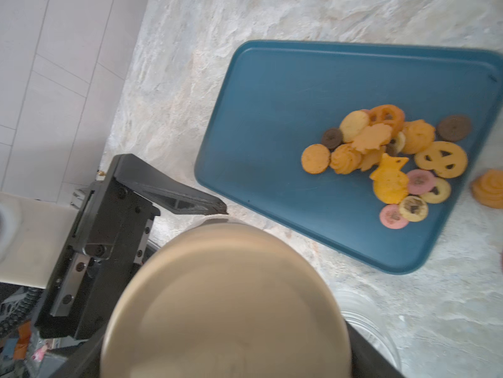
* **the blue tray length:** 0.397m
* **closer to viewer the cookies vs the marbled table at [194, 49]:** the cookies
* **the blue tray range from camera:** 0.372m
